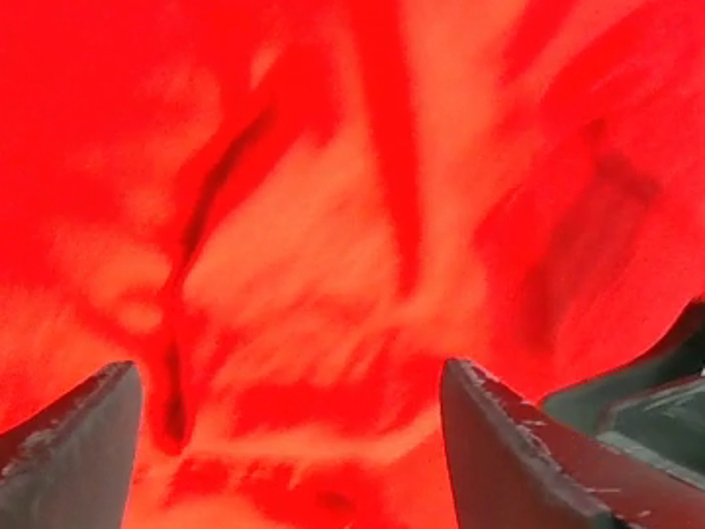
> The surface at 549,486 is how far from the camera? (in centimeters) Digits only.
8.9
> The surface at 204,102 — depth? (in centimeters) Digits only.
21.8
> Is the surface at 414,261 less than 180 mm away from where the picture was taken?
No
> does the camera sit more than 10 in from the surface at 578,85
Yes
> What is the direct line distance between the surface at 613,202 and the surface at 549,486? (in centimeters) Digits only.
35.9
